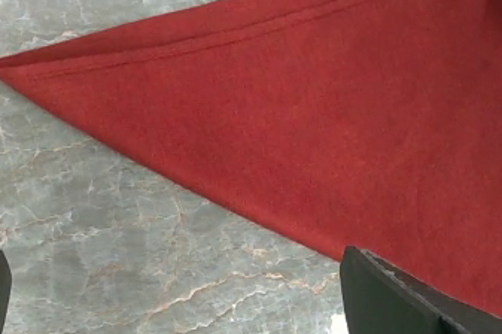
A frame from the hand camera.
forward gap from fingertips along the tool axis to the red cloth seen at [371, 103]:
10.5 in.
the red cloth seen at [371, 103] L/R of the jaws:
Right.
